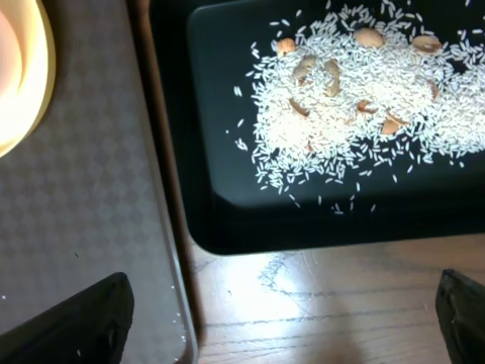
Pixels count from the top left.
Operator: How far would the fingers have to move in a straight line to touch the black tray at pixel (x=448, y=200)? Roughly is fine. Tell me briefly.
Robot: My estimate: 21 centimeters.
